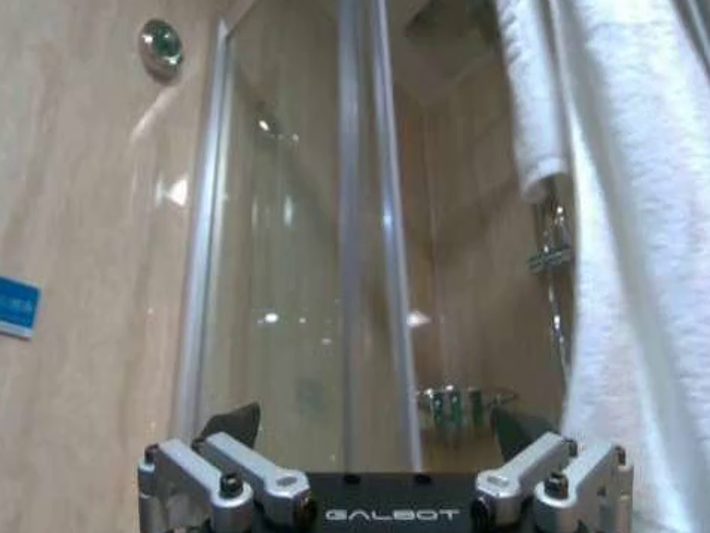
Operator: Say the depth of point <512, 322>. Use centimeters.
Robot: 133.8 centimeters.
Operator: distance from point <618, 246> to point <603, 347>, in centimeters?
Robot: 7.0 centimeters.
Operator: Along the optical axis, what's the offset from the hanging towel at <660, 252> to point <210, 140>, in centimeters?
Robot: 64.2 centimeters.
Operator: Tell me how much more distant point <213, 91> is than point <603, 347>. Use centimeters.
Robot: 67.8 centimeters.
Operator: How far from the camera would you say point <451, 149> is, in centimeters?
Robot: 166.6 centimeters.
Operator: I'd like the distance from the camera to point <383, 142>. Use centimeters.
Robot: 70.1 centimeters.
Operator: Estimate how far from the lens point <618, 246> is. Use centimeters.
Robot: 41.7 centimeters.
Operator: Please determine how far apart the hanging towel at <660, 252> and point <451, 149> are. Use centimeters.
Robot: 131.2 centimeters.
